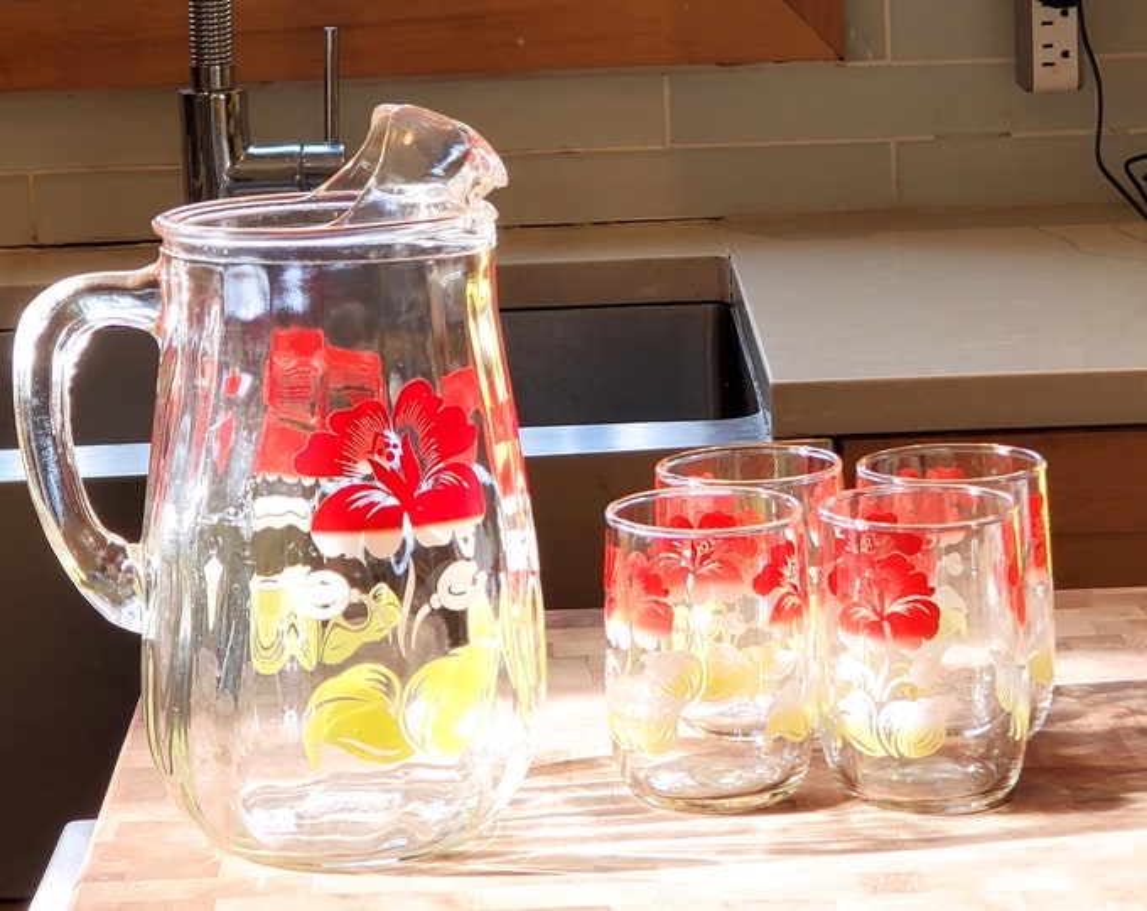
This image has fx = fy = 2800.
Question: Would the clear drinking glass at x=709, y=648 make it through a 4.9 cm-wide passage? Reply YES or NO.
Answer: NO

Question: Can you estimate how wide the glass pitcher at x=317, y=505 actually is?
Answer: Roughly 20.3 cm.

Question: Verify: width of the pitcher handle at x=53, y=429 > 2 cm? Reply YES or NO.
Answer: YES

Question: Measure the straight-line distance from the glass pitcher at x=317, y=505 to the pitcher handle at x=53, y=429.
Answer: Just about 9.9 cm.

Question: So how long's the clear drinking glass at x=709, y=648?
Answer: Best guess, 10.1 cm.

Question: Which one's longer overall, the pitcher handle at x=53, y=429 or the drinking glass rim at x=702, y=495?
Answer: The pitcher handle.

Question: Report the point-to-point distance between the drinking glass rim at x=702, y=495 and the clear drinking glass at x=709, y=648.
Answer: Around 5.7 cm, point to point.

